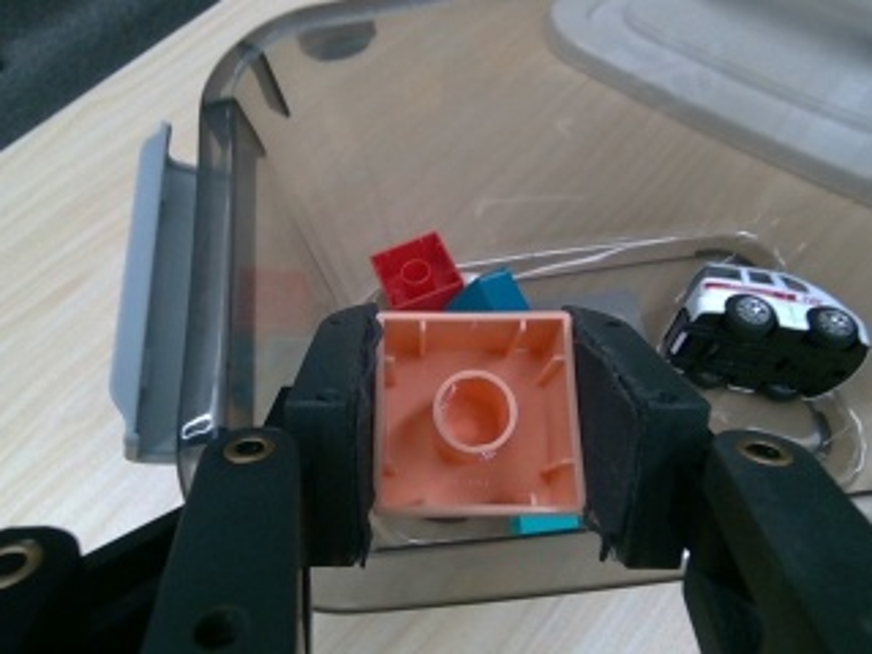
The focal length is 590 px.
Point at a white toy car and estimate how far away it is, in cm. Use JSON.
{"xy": [767, 336], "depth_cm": 21.1}
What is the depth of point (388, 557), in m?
0.10
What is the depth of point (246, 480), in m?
0.07
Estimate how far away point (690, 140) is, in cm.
30.4
